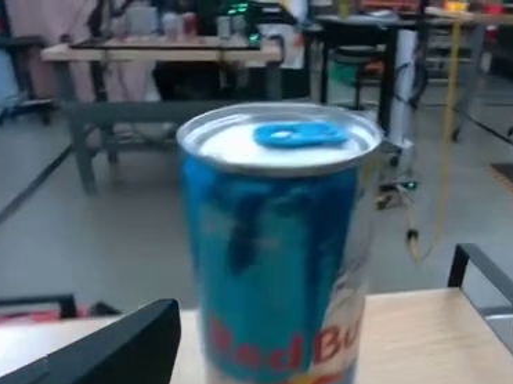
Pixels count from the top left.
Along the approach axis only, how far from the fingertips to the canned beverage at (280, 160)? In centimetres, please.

approx. 2.3 centimetres

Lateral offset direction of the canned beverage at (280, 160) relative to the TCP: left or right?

left

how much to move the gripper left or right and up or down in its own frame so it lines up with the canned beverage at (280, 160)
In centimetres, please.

left 1.9 centimetres, up 3.6 centimetres

